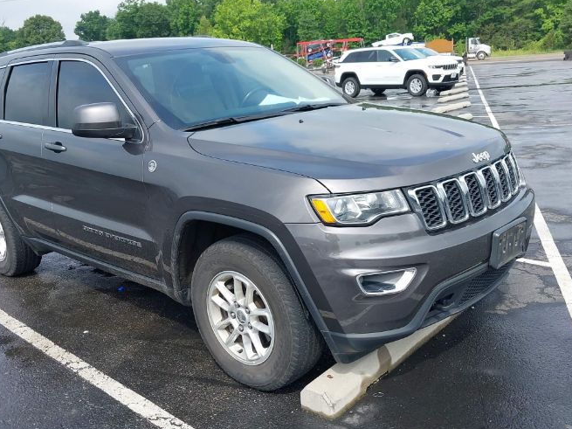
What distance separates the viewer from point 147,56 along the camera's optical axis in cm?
431

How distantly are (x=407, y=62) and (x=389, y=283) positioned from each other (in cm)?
2067

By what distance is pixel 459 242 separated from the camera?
3149mm

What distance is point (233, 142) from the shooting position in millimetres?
3500

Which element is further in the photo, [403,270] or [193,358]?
[193,358]

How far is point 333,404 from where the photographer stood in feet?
10.7

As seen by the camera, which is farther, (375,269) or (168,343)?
(168,343)

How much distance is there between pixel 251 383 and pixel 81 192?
177 centimetres

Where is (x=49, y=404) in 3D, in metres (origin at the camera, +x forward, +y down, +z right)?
(3.61, 1.07, -1.33)

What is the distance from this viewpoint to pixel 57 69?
4683mm

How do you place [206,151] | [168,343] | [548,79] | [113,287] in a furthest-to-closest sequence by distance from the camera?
1. [548,79]
2. [113,287]
3. [168,343]
4. [206,151]

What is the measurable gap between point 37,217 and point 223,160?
2.17 meters

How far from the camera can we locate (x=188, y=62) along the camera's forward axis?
14.3 ft

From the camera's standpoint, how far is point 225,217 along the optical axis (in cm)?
335

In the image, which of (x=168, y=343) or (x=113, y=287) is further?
(x=113, y=287)

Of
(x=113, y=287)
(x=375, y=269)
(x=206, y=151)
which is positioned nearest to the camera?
(x=375, y=269)

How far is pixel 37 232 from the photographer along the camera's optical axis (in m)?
5.02

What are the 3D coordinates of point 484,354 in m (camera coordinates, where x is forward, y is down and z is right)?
(3.85, 0.84, 1.19)

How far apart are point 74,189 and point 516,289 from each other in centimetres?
326

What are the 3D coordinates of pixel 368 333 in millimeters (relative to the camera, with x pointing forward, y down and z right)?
(3082, 568, 393)

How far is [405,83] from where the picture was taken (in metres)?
22.9

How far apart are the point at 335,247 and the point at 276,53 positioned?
2.66 meters

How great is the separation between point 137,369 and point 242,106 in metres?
1.78
